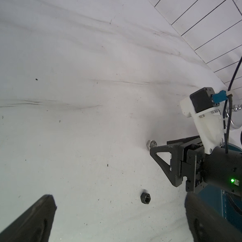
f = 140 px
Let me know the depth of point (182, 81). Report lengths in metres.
0.43 metres
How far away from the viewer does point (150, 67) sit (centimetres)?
36 centimetres
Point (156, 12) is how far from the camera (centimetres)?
41 centimetres
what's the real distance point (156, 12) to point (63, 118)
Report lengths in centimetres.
41 centimetres
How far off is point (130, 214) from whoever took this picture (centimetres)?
26 centimetres
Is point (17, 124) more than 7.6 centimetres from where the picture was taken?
yes
